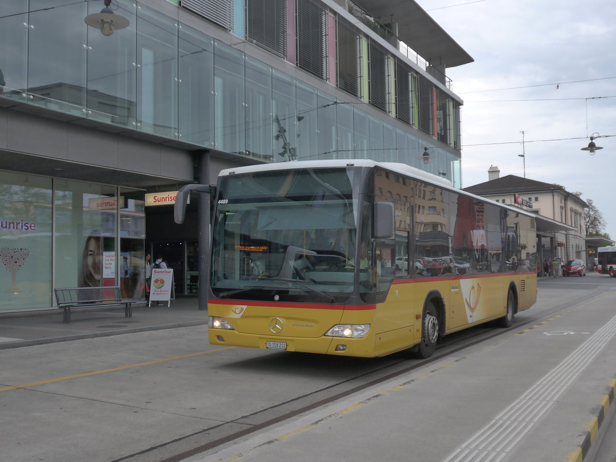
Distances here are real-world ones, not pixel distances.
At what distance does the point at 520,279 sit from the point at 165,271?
1225 centimetres

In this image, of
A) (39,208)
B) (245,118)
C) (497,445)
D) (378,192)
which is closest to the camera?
(497,445)

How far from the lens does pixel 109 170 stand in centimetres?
1792

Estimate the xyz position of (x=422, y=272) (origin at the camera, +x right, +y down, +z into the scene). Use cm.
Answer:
(182, 66, 944)

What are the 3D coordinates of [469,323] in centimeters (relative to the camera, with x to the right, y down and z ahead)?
(317, 182, 1166)

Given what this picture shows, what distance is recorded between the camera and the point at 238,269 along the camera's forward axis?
27.6 ft

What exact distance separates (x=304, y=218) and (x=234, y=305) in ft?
5.21

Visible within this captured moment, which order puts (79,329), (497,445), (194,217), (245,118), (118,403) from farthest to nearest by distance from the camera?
(194,217)
(245,118)
(79,329)
(118,403)
(497,445)

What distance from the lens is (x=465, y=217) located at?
38.4 feet

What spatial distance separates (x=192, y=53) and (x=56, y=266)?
8140mm

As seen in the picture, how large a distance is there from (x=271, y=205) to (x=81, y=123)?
9889mm

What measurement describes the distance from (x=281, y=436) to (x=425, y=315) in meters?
4.90

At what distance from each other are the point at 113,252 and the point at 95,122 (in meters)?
6.22

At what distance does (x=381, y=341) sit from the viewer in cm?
798

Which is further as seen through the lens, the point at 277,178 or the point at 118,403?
the point at 277,178

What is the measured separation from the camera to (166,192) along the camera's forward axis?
21.5 metres

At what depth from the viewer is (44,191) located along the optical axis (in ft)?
60.7

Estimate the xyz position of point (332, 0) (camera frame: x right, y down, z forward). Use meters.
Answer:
(1.16, -10.98, 28.30)

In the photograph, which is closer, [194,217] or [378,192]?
[378,192]

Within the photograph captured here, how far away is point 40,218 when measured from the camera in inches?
720

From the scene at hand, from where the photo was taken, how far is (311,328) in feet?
25.7

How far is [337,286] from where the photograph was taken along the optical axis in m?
7.75

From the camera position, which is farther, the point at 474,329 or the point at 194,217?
the point at 194,217
